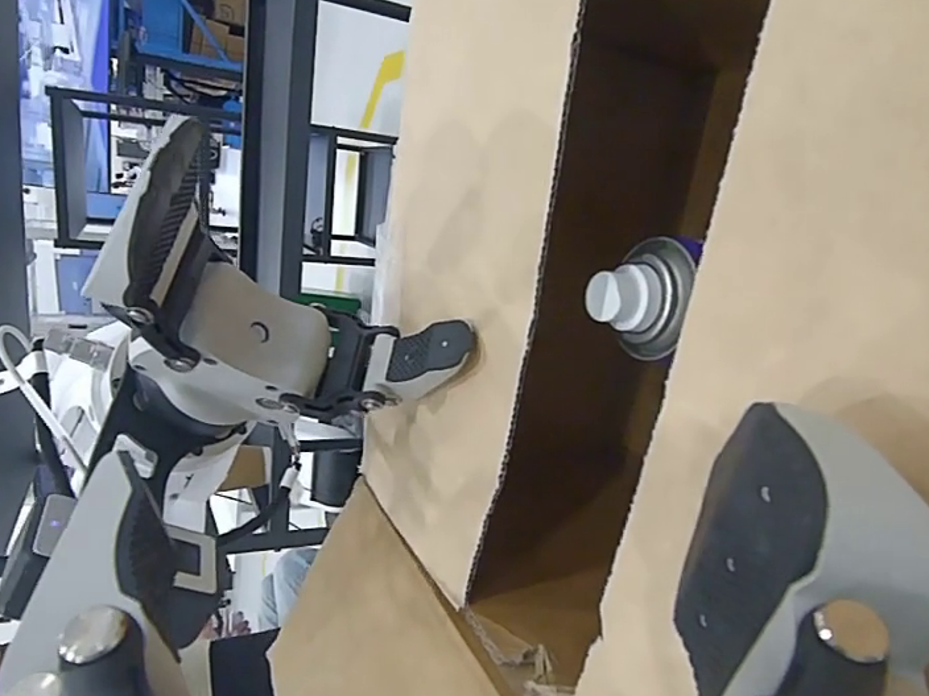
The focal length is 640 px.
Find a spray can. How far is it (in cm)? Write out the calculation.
Position in the image: (639, 301)
Edge pixels: (624, 348), (651, 238)
Apparent size = √((651 - 624)² + (348 - 238)²) = 113 px
Physical size ≈ 3.8 cm
Distance = focal length · physical size / apparent size = 640 · 3.8 / 113 = 21.5 cm
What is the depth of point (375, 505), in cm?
30.7
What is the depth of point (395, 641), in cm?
26.1
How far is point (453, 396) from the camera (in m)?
0.259
